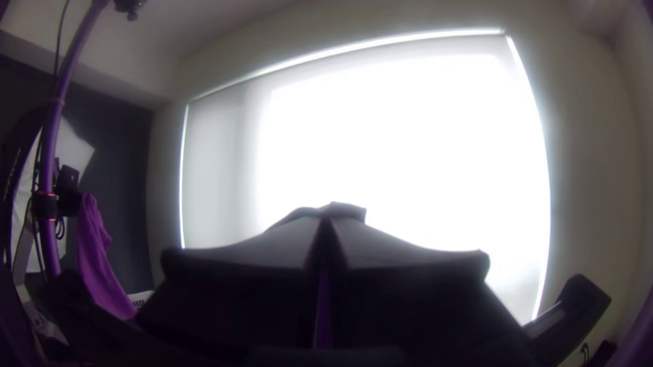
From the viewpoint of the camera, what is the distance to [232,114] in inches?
46.00

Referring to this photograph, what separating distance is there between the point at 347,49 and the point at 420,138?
0.511 m

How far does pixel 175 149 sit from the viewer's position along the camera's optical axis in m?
1.340

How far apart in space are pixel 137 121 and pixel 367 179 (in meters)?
1.810

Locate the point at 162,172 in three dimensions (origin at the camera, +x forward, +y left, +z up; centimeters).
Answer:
(138.2, 119.1, -11.9)

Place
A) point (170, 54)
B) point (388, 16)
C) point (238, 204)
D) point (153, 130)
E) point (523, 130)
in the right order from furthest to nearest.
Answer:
1. point (153, 130)
2. point (170, 54)
3. point (238, 204)
4. point (388, 16)
5. point (523, 130)

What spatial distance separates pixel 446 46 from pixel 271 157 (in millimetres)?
923

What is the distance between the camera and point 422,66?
2.796 ft

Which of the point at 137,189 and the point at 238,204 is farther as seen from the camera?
the point at 137,189

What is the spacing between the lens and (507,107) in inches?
27.84

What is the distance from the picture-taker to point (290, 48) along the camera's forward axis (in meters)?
1.083

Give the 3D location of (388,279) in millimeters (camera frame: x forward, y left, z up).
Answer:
(37, -11, -22)

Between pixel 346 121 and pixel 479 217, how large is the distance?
64.6cm

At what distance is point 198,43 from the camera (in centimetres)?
127.3

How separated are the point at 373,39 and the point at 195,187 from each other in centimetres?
123.3

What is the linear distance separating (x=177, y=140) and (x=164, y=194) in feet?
1.313

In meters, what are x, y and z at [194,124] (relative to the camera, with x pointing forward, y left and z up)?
(1.291, 0.835, 0.201)

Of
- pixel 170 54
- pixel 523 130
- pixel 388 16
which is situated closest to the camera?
pixel 523 130

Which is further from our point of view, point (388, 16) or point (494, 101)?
point (388, 16)

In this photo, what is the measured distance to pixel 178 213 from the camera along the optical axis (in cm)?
125.2

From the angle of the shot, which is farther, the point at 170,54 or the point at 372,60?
the point at 170,54

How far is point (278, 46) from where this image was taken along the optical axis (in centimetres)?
111.6

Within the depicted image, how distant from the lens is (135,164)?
1386mm
